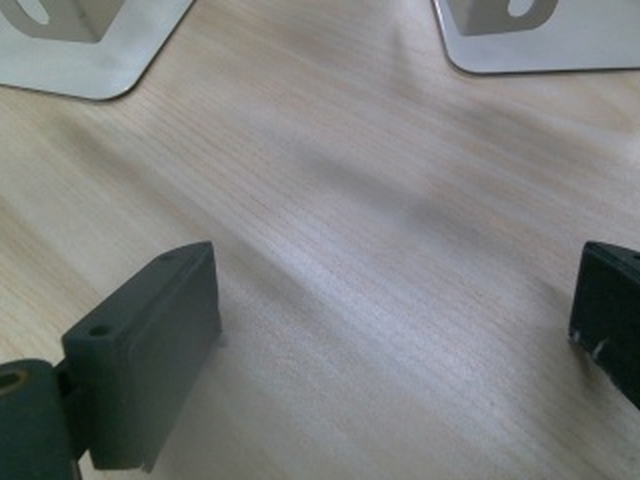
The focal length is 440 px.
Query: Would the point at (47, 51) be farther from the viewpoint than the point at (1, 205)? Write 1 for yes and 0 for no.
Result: 1
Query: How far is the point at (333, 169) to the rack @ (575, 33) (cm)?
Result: 10.1 cm or so.
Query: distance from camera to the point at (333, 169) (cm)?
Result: About 12.5 cm from the camera.
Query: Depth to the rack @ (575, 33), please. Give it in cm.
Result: The depth is 14.3 cm.
